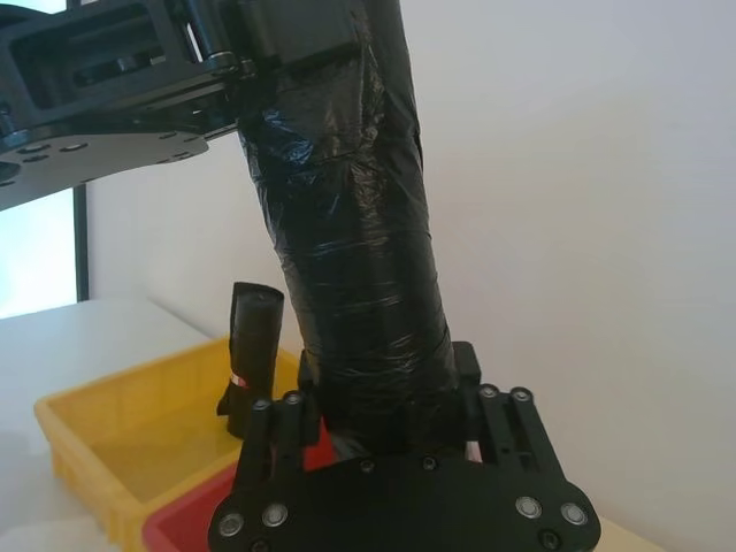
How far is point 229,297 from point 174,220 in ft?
0.537

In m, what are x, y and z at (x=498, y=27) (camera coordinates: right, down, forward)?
(0.104, -0.202, 0.364)

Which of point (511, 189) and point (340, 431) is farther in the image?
point (511, 189)

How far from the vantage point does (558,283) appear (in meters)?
0.384

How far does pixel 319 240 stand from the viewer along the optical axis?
5.00 inches

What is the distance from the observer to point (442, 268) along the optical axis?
0.448 metres

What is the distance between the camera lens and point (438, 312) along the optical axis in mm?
142

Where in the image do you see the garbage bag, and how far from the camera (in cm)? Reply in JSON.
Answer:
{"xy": [352, 230], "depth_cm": 12.4}

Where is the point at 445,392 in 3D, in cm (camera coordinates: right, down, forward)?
(2.4, 3.7, 14.4)

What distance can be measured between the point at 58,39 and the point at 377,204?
0.080m

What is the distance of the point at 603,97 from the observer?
0.329 meters

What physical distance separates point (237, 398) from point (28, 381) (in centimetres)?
26.7

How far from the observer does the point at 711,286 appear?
12.53 inches

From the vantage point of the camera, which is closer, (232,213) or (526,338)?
(526,338)

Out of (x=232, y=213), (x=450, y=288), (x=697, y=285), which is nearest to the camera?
(x=697, y=285)

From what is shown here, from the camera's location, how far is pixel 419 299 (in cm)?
13.5

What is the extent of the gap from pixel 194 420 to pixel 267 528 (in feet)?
1.475

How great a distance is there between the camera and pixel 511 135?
37.8cm
